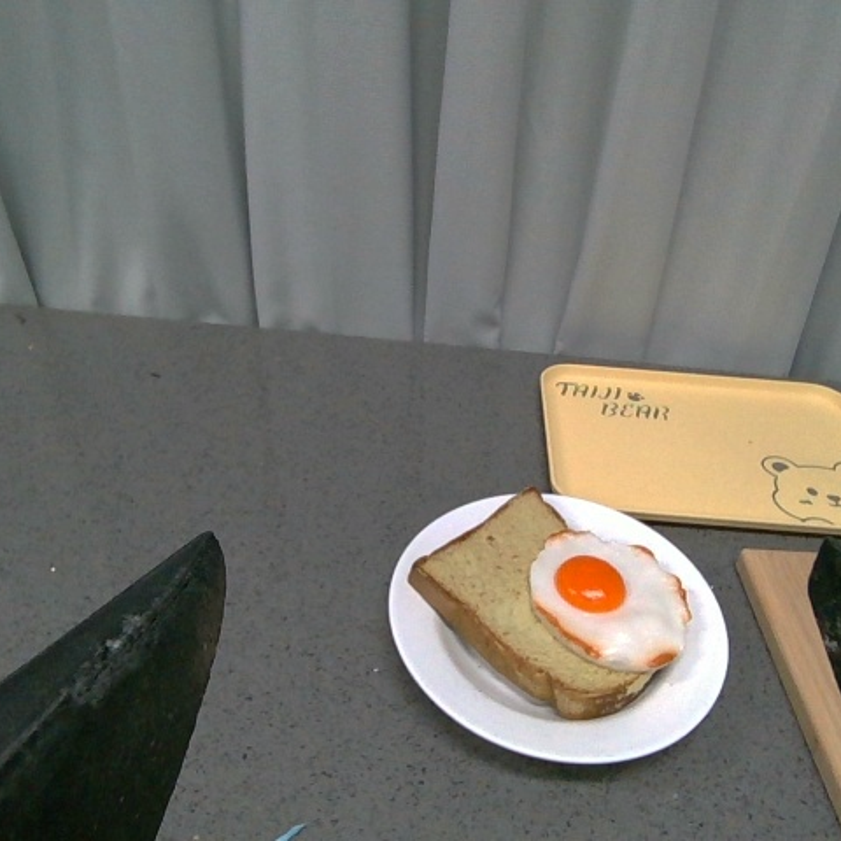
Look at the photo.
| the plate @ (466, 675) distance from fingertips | 12.5 inches |
